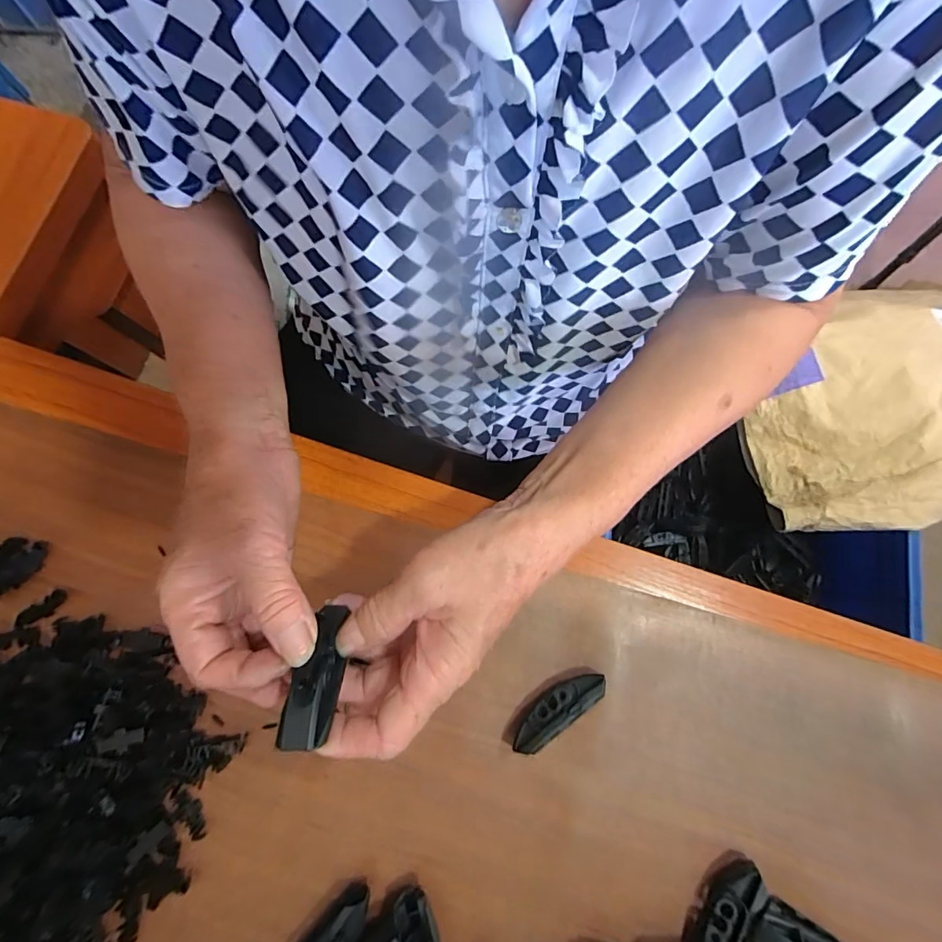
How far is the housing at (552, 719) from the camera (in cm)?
30.7
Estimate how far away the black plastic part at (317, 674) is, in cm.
21.8
